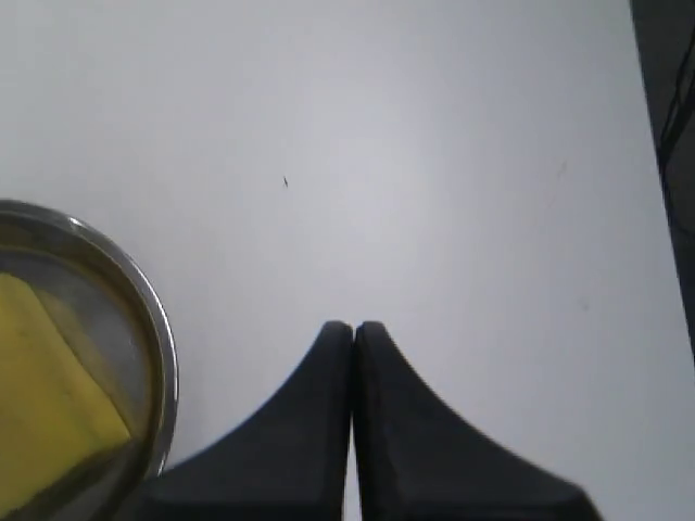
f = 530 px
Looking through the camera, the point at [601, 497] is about 36.1 centimeters away.
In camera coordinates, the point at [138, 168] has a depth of 37.7 centimeters.
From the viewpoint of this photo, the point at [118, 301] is 34.5 centimeters away.
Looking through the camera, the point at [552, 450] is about 36.6 centimeters away.
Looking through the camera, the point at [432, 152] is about 41.1 centimeters away.
